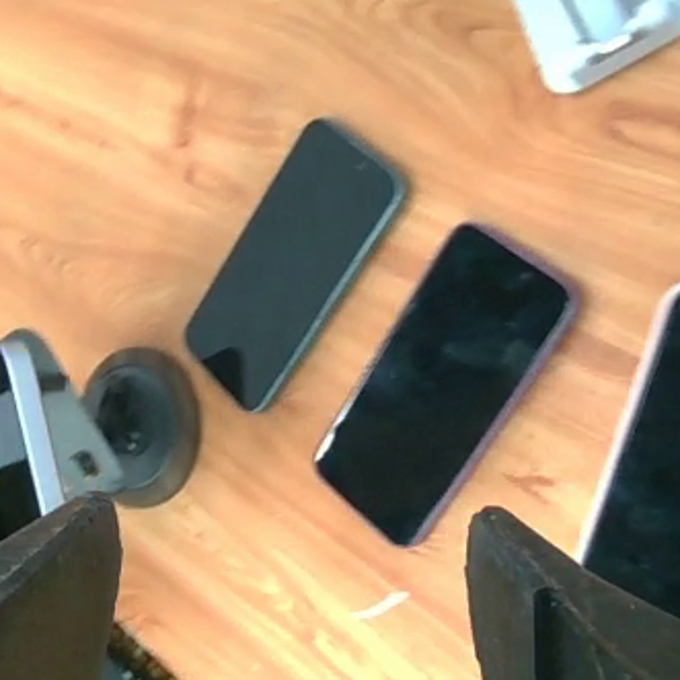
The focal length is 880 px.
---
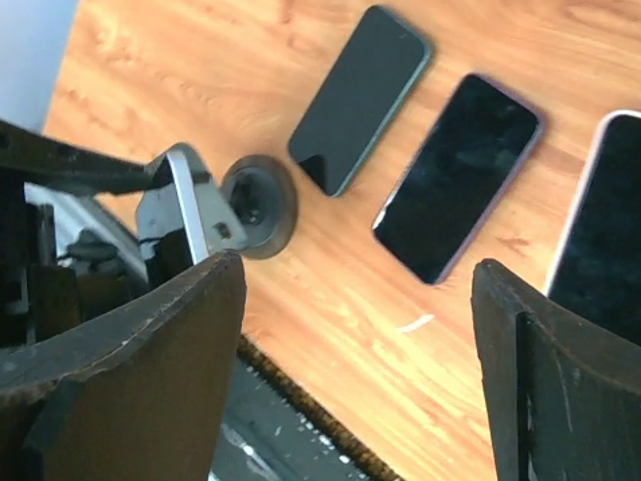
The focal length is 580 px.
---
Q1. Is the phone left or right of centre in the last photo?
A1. right

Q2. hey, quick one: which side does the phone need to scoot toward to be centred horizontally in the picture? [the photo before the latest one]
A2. left

